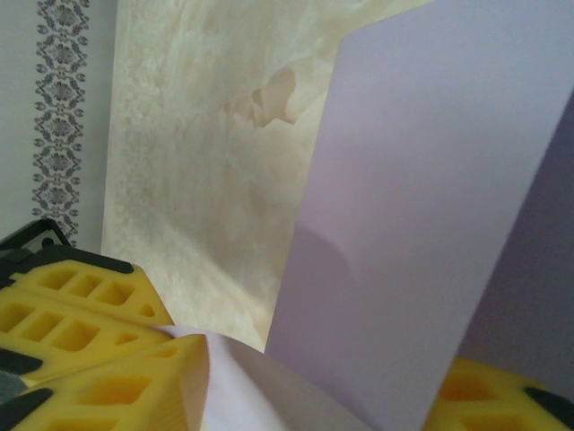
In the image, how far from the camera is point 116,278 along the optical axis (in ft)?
0.418

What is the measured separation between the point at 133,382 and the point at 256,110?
15.0 cm

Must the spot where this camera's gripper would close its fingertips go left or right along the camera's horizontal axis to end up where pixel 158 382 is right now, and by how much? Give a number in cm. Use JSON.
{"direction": "left", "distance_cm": 2.5}

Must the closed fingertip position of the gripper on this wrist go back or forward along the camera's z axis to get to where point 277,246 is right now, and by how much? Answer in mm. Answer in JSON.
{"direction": "forward", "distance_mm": 77}

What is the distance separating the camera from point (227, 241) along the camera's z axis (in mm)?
214

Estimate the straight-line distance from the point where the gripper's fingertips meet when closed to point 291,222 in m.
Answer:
0.076

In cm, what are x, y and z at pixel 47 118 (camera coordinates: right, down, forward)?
(-40.5, -17.1, 58.8)

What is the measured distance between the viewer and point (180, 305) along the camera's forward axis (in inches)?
11.08

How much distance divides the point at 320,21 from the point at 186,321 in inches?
8.66

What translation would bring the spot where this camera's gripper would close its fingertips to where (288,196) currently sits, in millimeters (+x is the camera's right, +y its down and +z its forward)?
(0, -46, 70)

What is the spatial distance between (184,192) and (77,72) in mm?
482

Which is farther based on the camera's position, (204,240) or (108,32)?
(108,32)

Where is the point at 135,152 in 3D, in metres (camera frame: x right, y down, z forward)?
(-0.183, -0.081, 0.424)

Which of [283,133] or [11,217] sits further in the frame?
[11,217]

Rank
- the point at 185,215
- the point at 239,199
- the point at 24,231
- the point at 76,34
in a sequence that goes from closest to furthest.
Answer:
1. the point at 24,231
2. the point at 239,199
3. the point at 185,215
4. the point at 76,34

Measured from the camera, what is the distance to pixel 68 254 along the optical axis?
0.444 feet

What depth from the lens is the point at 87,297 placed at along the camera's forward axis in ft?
0.389

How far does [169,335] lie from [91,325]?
0.024m

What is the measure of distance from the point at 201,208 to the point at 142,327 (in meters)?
0.144

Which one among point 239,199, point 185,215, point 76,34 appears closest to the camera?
point 239,199

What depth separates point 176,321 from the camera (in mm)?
289

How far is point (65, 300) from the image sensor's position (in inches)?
4.60

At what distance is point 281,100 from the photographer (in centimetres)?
16.9

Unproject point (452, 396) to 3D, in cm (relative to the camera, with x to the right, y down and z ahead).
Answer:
(3.4, 3.7, 7.3)

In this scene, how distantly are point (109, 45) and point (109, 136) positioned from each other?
0.169 m

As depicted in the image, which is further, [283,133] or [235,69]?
[235,69]

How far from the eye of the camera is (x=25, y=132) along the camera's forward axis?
0.577 m
